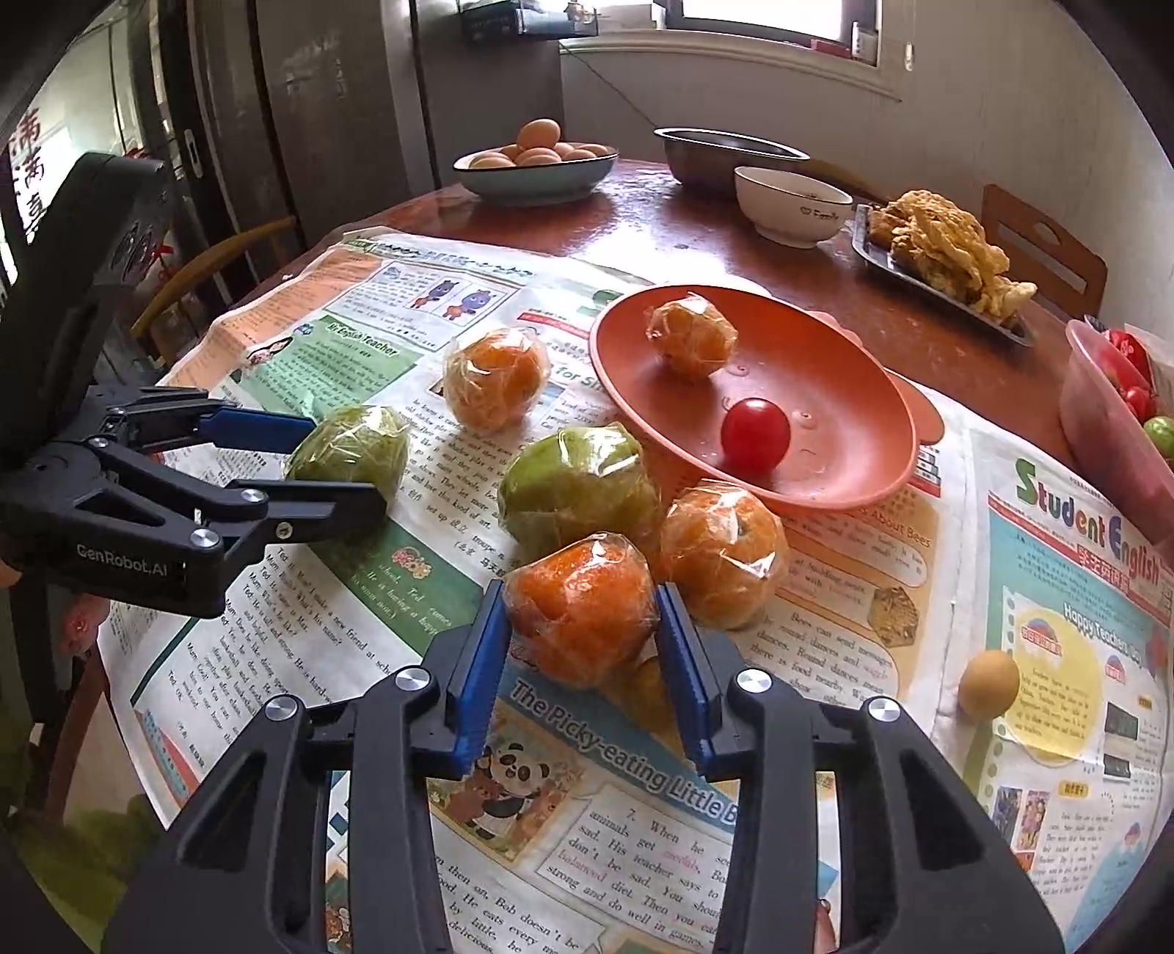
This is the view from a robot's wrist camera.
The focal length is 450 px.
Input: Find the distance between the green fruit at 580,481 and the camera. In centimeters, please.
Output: I'd estimate 12.8 centimeters.
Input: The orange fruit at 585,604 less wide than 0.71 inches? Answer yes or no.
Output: no
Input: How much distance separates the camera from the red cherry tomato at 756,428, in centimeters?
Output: Close to 15.7 centimeters.
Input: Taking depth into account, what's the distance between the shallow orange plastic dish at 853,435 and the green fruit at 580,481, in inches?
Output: 5.3 inches or so.
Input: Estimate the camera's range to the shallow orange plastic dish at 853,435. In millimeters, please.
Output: 177 millimeters, roughly.
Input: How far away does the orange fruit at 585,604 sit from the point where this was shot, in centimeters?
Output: 10.5 centimeters from the camera.
